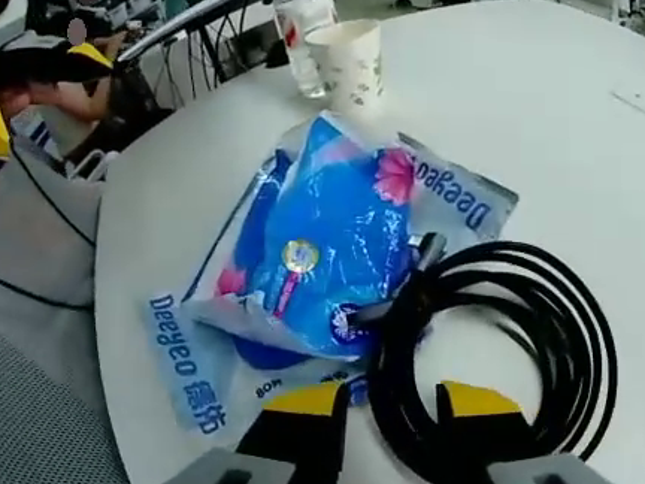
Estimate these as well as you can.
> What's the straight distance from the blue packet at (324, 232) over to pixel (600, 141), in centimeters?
25.0 cm
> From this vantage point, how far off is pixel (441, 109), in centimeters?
25.6 cm
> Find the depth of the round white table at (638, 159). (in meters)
0.160 m
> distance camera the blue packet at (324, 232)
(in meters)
0.168 m
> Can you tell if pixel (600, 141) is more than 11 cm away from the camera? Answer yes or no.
yes
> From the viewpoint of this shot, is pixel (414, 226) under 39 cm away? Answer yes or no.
yes
